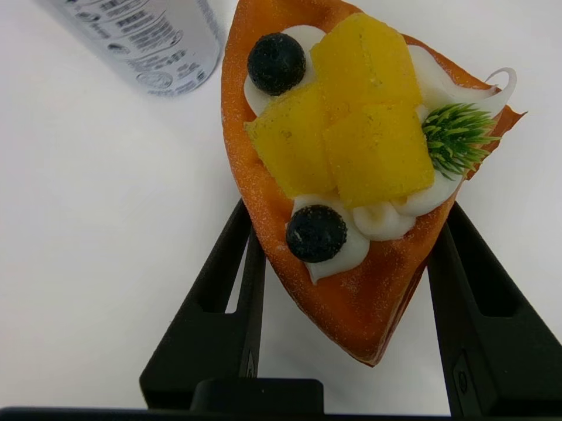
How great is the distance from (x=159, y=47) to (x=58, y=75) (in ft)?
0.329

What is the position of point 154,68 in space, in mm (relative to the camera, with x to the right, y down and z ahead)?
(-47, -53, 145)

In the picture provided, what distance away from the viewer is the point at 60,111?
200 mm

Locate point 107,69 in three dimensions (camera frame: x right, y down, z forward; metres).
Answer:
(-0.089, -0.073, 0.202)

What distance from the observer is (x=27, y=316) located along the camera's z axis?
0.184 metres

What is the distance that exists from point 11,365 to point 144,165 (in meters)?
0.110

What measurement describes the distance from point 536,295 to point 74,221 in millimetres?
226

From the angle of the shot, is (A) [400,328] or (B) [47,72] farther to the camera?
(B) [47,72]

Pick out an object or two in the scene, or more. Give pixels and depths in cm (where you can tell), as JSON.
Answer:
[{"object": "bread", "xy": [341, 145]}, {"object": "bottle", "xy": [147, 41], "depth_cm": 12.8}]

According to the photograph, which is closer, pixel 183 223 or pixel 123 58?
pixel 123 58

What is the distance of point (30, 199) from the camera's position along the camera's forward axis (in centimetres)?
19.3

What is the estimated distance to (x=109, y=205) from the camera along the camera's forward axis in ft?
0.625

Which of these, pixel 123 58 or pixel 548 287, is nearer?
pixel 123 58

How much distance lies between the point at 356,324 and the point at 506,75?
0.168 m

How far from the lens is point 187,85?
0.581 feet

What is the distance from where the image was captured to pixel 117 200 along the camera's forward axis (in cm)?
19.1

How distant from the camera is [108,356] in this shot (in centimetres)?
17.9

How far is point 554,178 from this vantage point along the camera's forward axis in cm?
18.1
